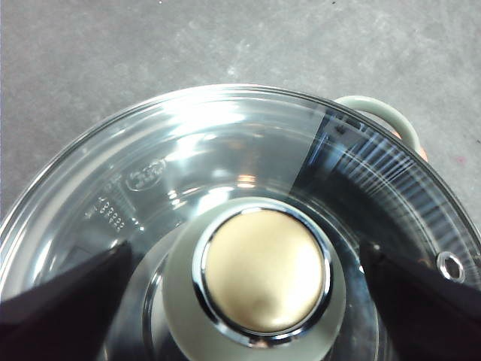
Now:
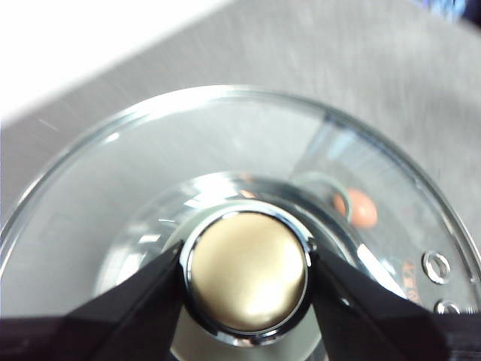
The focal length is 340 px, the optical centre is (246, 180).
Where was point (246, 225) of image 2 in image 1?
moved
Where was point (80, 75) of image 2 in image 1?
out of view
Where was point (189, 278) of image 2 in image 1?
moved
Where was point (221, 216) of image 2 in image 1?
moved
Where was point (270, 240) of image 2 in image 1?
moved
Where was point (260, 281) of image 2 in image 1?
moved
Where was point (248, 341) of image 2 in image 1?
moved
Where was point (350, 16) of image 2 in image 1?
out of view
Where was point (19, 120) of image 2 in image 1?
out of view
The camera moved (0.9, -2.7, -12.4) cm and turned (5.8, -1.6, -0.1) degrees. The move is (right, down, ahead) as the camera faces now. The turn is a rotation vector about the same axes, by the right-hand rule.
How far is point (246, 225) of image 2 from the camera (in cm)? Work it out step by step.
Same point in image 1: it moved, so can't triangulate
Depth by eye ~ 11.1 cm
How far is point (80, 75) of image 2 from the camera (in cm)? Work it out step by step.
Same point in image 1: out of view, so can't triangulate
Depth by eye ~ 58.7 cm
